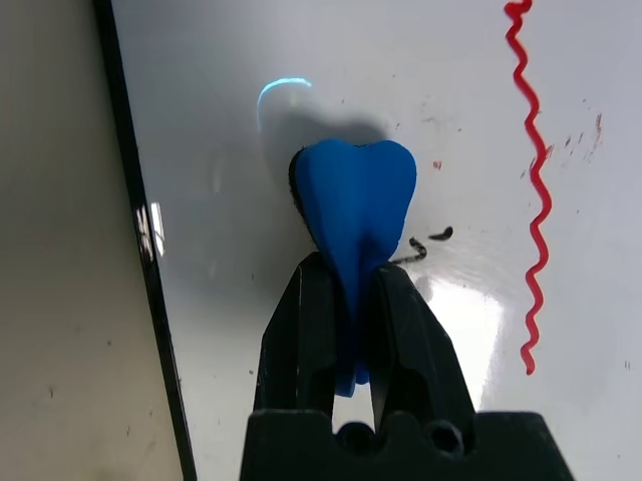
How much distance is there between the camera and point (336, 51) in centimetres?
12.2

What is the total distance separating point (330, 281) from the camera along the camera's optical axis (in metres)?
0.10

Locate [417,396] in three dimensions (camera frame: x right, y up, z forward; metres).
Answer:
(0.021, -0.032, 0.081)

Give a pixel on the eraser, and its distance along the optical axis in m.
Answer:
(353, 195), 0.110 m

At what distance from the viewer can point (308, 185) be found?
0.357ft

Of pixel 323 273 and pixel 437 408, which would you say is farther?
pixel 323 273

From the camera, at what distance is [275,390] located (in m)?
0.07

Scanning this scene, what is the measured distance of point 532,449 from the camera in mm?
62

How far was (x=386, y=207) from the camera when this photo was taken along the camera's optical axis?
11.4 centimetres

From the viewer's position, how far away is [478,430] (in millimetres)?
65

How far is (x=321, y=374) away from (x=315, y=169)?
0.06 meters

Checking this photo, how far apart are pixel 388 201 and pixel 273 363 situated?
5.8cm

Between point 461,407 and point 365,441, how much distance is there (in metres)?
0.02

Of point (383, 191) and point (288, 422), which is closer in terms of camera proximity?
point (288, 422)

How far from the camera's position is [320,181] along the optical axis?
0.355ft

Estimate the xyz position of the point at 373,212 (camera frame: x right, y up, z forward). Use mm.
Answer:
(16, 8, 112)

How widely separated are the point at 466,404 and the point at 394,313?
26 mm
